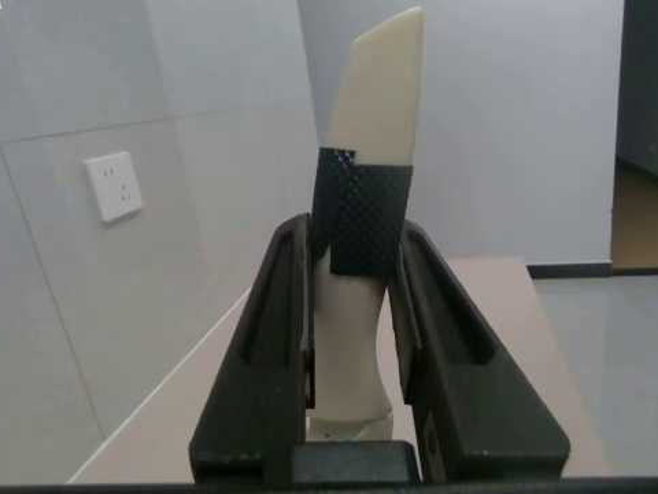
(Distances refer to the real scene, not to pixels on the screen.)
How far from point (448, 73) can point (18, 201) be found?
1.737 metres

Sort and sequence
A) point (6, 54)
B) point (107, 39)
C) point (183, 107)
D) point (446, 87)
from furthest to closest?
point (446, 87) > point (183, 107) > point (107, 39) > point (6, 54)

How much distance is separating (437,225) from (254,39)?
1.283m

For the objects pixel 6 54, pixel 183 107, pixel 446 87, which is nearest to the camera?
pixel 6 54

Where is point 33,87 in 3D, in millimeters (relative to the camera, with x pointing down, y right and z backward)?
(-169, -312, -459)

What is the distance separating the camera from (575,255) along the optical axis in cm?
209.6

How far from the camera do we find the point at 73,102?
513 millimetres

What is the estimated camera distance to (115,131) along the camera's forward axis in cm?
59.2

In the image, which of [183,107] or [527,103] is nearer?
[183,107]

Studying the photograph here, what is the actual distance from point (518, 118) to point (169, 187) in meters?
1.641

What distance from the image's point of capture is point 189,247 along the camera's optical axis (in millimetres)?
769

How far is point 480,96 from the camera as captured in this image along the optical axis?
1.866 metres

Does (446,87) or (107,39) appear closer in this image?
(107,39)

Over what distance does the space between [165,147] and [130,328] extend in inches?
11.35

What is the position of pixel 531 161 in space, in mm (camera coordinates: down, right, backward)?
(-371, 871, -1953)

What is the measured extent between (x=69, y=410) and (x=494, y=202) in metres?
1.877

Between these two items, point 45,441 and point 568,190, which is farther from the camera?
point 568,190

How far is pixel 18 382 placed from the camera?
43.5 cm

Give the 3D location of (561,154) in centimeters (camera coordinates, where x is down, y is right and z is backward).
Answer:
(-39.8, 99.7, -194.4)

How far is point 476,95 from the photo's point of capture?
6.114 ft

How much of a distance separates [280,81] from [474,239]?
4.123 ft

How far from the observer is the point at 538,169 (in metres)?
1.965

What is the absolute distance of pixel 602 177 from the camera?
1977mm
